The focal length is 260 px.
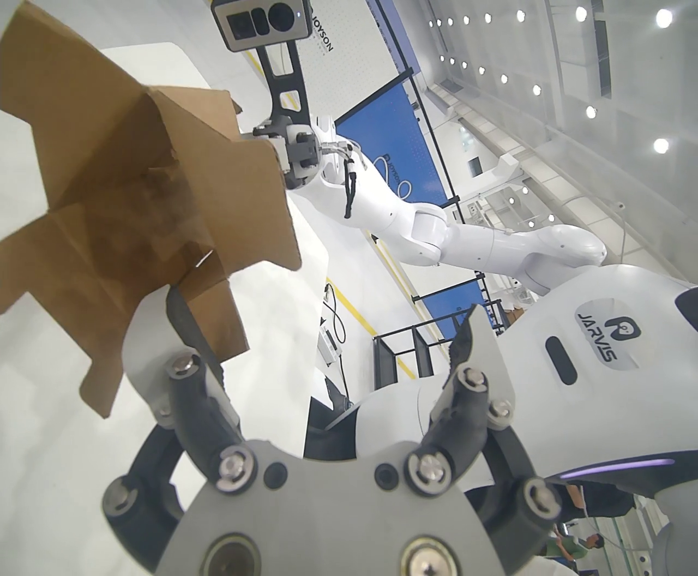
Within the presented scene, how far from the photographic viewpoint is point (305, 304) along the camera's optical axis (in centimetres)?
59.5

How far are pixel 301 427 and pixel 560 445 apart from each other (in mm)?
373

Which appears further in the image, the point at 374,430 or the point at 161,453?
the point at 374,430

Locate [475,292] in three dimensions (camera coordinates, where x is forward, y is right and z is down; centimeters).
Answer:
(365.2, 200.5, -0.1)

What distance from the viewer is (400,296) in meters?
3.578

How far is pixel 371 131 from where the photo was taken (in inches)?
102.75

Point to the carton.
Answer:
(137, 191)

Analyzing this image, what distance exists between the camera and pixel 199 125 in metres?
0.078

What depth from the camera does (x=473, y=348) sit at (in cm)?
9.6

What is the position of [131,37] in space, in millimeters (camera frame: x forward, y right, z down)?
(1142, -998, -1260)

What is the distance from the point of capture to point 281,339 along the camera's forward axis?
0.483 metres

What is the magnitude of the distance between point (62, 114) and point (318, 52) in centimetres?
298.2

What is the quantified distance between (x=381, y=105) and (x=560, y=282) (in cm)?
265.0

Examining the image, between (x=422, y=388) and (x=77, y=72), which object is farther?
(x=422, y=388)

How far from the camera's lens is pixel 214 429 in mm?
64

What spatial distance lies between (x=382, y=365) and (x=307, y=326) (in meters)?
1.805

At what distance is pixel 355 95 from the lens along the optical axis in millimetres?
2410

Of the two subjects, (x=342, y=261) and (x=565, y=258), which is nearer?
(x=565, y=258)
